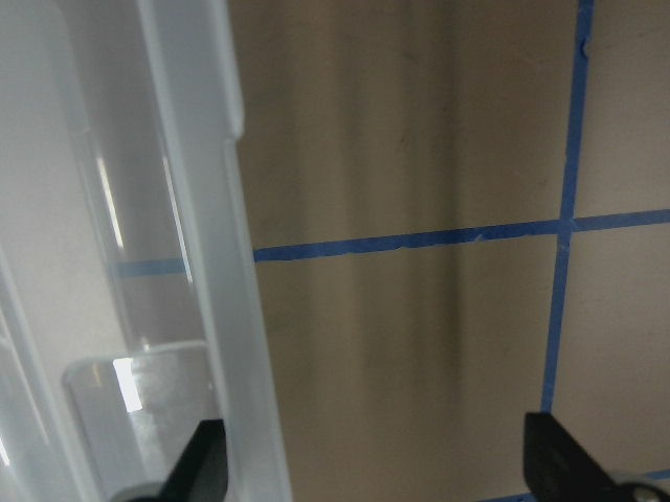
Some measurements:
How far back from the lens is pixel (387, 33)?
0.276 m.
I want to know how far pixel (646, 156) is from the camera.
0.319 m.
What is the distance between the camera and pixel (177, 430)?
0.345 m.
Can you tell me whether pixel (369, 461) or pixel (197, 228) is closer to the camera?
Pixel (197, 228).
How far away from the viewer does pixel (114, 327) sit?
0.313 m.
